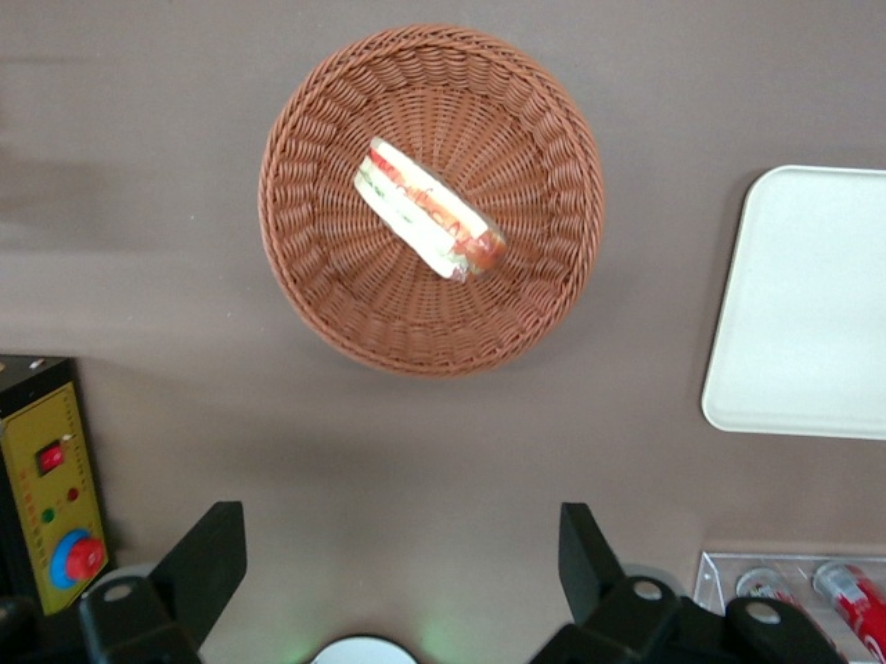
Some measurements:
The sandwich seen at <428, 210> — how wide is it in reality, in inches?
2.1 inches.
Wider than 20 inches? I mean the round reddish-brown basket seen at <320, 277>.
No.
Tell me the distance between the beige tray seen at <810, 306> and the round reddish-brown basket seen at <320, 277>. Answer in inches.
18.7 inches.
